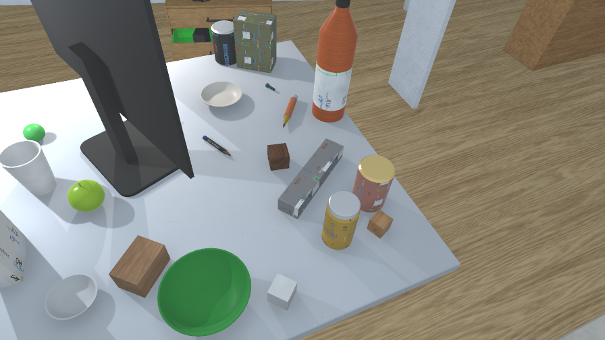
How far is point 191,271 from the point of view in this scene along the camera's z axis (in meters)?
0.688

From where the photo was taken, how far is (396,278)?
28.35 inches

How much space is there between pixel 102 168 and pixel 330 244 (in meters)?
0.533

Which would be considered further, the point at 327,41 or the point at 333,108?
the point at 333,108

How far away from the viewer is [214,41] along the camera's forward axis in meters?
1.091

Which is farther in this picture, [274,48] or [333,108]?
[274,48]

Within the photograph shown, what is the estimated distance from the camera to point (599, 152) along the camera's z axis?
2273 mm

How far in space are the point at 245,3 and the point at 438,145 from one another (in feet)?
4.441

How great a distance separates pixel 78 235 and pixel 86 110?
1.277 ft

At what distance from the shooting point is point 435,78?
2.683 metres

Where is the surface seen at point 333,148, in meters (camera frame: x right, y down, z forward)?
(0.072, -0.050, 0.884)

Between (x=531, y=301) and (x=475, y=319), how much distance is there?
279 millimetres

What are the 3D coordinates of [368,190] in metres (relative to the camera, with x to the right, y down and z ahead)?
(0.132, 0.041, 0.759)

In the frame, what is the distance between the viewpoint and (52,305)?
2.098 ft

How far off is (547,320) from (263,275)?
1465 mm

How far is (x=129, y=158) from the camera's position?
2.789 ft

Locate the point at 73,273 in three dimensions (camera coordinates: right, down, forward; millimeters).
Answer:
(-419, 189, 692)

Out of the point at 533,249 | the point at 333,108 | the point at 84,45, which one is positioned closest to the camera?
the point at 84,45

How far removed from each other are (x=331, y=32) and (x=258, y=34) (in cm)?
29.6

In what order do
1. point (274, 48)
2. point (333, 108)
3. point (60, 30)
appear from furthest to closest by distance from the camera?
point (274, 48)
point (333, 108)
point (60, 30)

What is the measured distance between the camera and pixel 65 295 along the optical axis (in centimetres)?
66.1

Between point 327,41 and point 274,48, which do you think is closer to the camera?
point 327,41

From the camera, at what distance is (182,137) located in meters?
0.597
